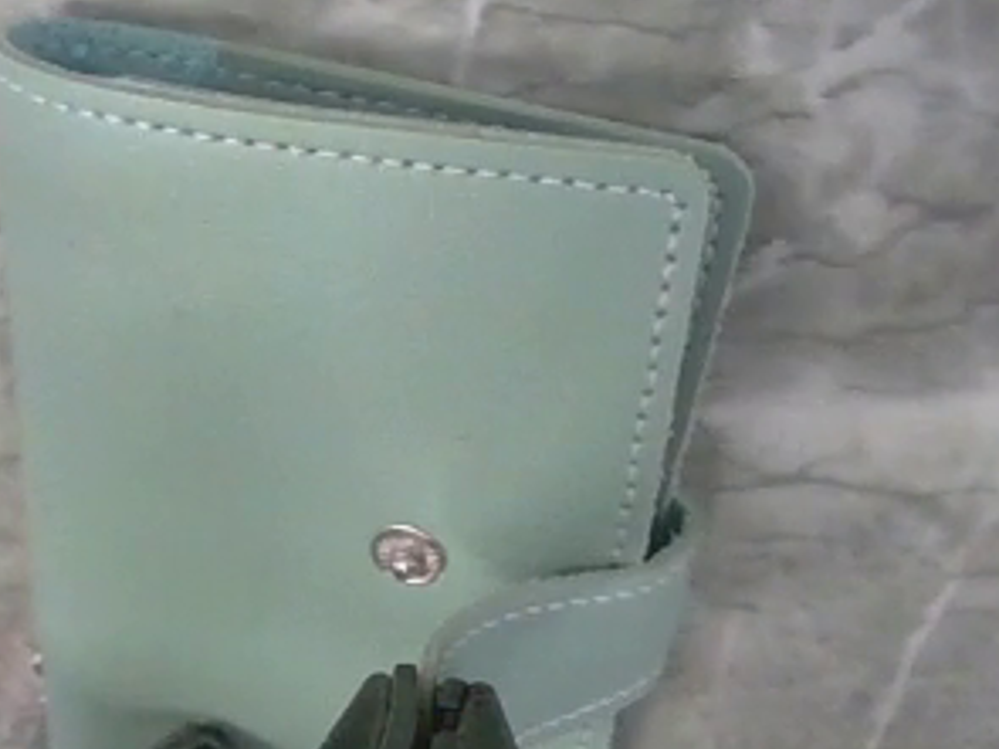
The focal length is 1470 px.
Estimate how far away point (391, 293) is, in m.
0.147
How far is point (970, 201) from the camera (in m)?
0.153
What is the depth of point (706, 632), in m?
0.193
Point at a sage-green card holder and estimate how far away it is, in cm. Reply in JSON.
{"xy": [374, 279], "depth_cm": 14.7}
